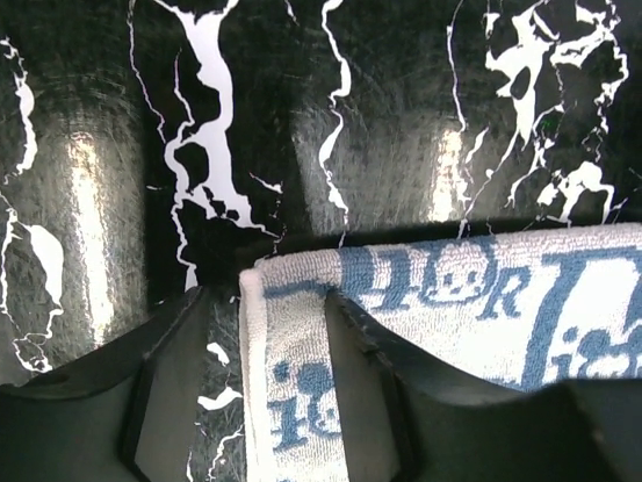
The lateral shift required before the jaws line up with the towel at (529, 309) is 9.5 centimetres right.
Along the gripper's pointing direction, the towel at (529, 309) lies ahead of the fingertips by 0.6 centimetres.
